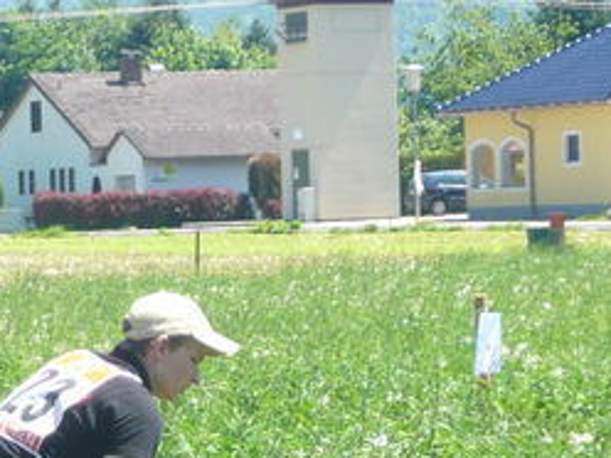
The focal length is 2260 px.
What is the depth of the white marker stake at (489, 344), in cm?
1306.2
